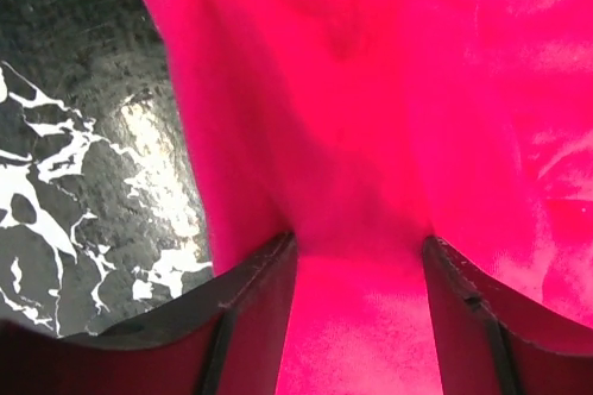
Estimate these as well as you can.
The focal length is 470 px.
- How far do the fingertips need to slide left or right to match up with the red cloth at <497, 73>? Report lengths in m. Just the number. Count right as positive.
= +0.040
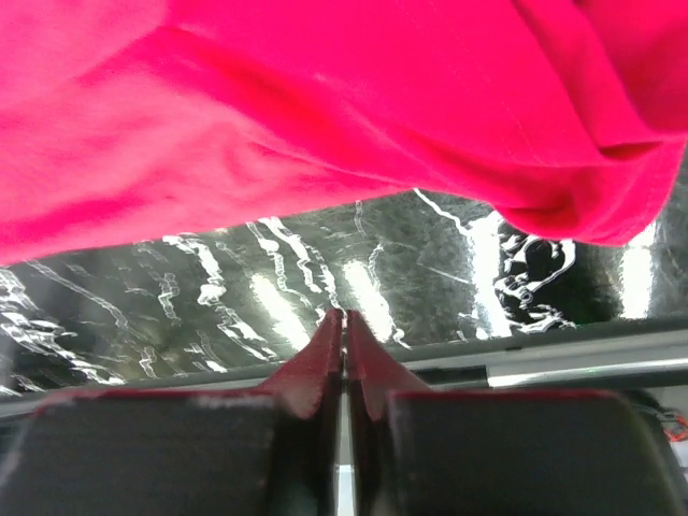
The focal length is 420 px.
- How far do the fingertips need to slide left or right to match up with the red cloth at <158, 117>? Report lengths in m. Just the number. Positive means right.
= -0.073
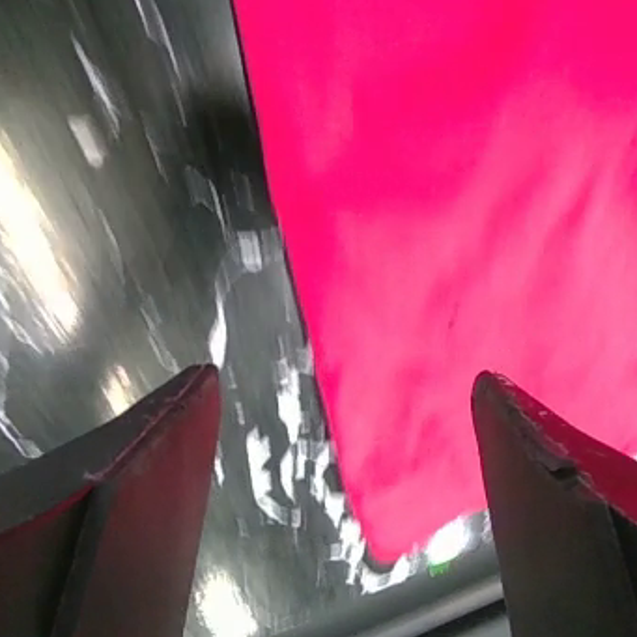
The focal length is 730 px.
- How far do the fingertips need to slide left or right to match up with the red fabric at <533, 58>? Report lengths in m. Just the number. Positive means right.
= +0.055
